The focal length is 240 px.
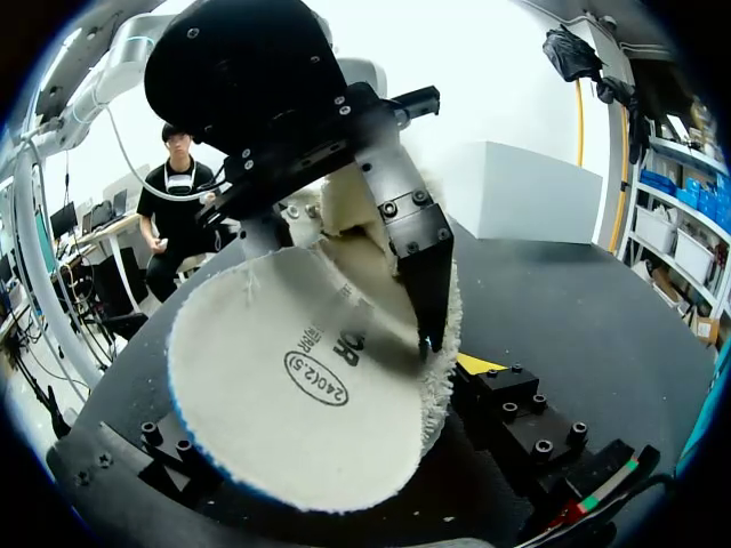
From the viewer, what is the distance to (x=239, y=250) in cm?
30.0

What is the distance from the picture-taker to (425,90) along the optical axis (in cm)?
8.2

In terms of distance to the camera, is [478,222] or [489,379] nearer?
[489,379]

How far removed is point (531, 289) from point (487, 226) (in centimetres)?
14.2

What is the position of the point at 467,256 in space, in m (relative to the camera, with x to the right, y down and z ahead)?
(0.119, -0.018, 0.268)

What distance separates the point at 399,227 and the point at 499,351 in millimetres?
116

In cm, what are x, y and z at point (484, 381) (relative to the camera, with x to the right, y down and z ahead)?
(4.0, 3.8, 6.9)

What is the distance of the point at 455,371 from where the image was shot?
8.5 cm

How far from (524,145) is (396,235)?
1.840 m

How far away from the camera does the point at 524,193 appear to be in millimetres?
286

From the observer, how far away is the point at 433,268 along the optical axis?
0.080m

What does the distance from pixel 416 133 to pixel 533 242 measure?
4.243 ft

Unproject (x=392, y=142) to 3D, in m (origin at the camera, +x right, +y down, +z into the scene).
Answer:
(0.010, -0.049, 0.083)

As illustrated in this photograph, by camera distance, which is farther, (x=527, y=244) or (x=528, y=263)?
(x=527, y=244)

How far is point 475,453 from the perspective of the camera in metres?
0.079

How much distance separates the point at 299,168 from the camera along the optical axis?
0.092 m

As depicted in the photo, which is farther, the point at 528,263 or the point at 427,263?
the point at 528,263

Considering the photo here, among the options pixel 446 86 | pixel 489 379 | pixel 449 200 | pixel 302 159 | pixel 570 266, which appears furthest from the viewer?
pixel 446 86

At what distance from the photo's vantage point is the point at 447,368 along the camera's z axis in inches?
3.28

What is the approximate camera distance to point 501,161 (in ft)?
0.872

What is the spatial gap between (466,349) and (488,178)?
0.804ft

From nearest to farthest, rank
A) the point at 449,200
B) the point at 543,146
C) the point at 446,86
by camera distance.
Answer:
the point at 449,200
the point at 446,86
the point at 543,146

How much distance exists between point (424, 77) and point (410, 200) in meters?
1.595
